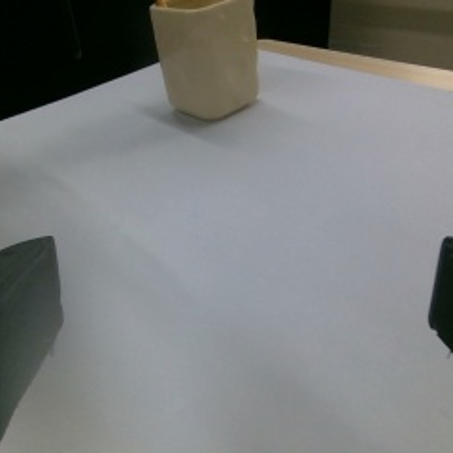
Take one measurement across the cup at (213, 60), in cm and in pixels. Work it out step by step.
Actual span ≈ 9.8 cm
Edge pixels: (159, 60), (255, 60)
Apparent span = 255 - 159 = 96 px
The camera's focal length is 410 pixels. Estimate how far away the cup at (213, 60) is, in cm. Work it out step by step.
Depth = focal length × actual span / apparent span = 410 × 9.8 / 96 = 41.9 cm
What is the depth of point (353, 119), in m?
0.387
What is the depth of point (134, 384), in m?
0.208
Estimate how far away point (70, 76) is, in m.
0.889
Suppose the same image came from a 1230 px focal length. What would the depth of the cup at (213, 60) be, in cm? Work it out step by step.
Depth = focal length × actual span / apparent span = 1230 × 9.8 / 96 = 125.6 cm
